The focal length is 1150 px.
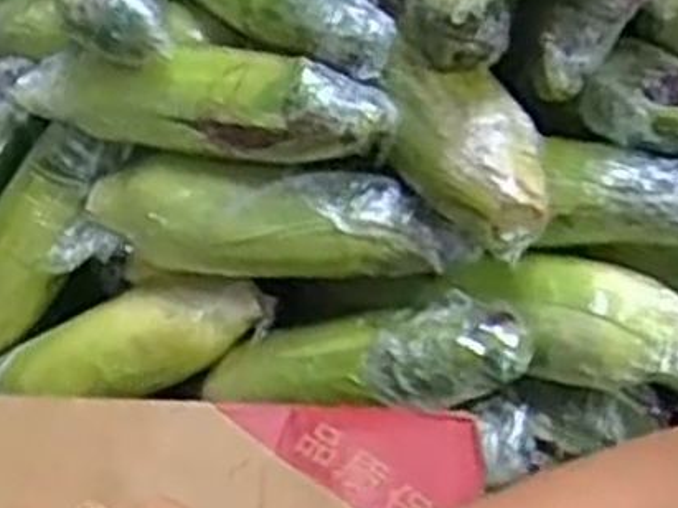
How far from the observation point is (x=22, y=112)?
678 millimetres

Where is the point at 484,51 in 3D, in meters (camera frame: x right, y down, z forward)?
(0.068, -0.095, 0.541)

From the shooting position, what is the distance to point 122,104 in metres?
0.584

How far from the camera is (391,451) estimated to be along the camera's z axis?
488 millimetres

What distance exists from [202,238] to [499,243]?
15.7 cm

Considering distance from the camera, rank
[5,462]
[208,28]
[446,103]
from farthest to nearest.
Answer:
[208,28], [446,103], [5,462]

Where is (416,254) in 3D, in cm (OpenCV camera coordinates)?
(3.7, 0.0, 56.9)

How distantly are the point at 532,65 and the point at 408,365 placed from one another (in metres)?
0.159

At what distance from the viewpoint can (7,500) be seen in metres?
0.465

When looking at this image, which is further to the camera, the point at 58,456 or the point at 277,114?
the point at 277,114

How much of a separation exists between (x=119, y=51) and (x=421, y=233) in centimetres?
17.6

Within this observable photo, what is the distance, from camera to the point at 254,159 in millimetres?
573

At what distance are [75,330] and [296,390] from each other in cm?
14.5

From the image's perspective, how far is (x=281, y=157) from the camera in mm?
567

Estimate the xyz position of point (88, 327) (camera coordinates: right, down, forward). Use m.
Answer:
(-0.146, 0.043, 0.667)

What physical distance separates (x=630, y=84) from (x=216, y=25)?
0.732ft

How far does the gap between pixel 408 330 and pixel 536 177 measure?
101 millimetres

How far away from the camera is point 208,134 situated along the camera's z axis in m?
0.574

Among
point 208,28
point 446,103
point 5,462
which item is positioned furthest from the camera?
point 208,28

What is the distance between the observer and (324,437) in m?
0.490

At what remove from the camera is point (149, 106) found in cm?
57.8

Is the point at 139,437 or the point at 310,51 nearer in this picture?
the point at 139,437

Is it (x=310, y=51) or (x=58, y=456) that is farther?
(x=310, y=51)
